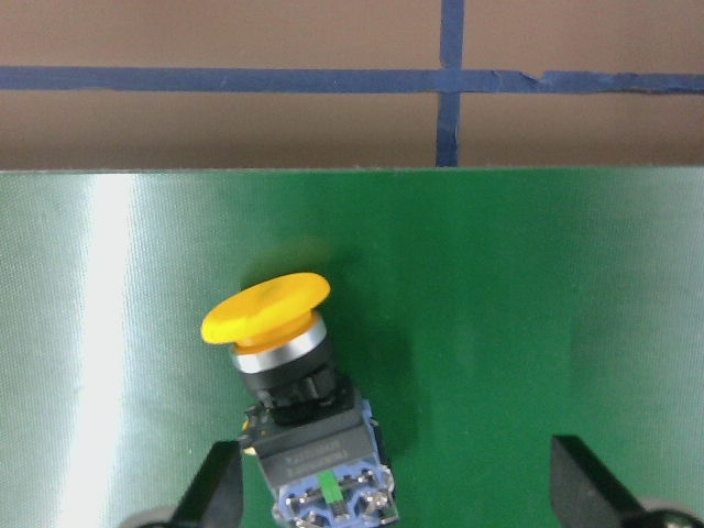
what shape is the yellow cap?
round and flattened, like a mushroom top
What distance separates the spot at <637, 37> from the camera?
About 22.8cm.
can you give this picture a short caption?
a push button switch lies on a shiny green surface between two dark gripper fingers.
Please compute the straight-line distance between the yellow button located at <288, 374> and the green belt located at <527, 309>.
About 8.4cm.
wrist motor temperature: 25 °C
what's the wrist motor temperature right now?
the wrist motor is at 25 °C.
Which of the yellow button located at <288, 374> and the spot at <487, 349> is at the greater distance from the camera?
The spot at <487, 349>.
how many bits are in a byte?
eight bits
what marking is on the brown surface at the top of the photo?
there are strips of blue tape that cross each other on it.
